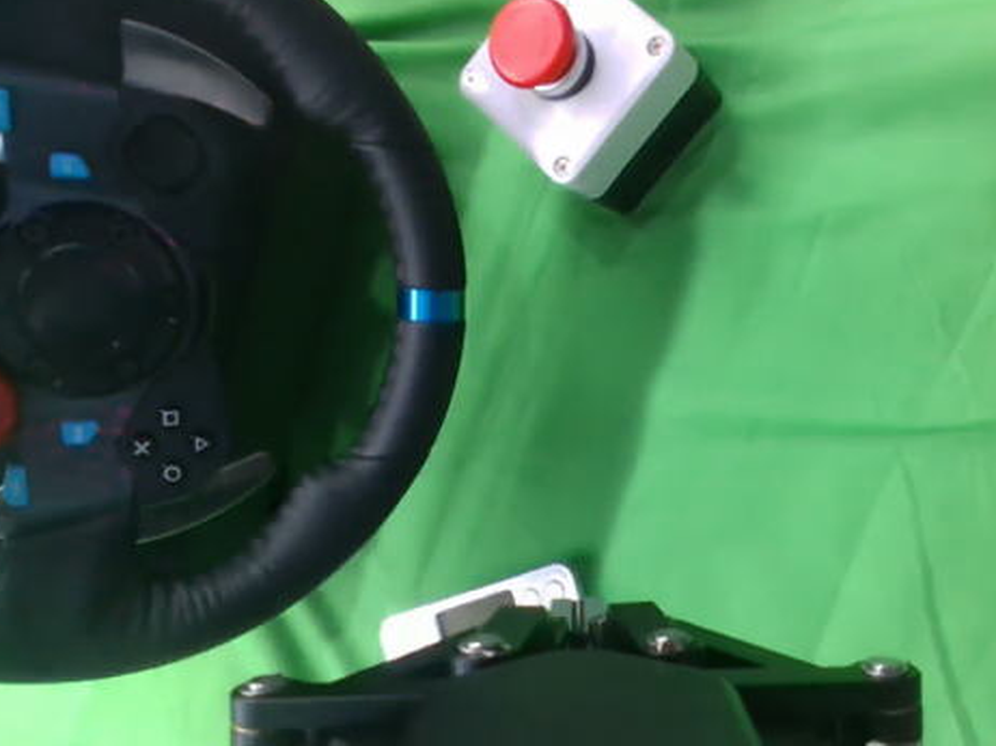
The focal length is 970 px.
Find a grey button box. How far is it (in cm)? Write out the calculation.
Location: (591, 83)
Edges: (533, 160), (652, 17)
Apparent size = √((652 - 533)² + (160 - 17)²) = 186 px
Physical size ≈ 7.1 cm
Distance = focal length · physical size / apparent size = 970 · 7.1 / 186 = 37.0 cm
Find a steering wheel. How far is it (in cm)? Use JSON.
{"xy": [91, 294], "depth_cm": 34.8}
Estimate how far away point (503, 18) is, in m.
0.369
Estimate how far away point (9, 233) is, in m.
0.336
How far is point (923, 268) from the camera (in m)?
0.393
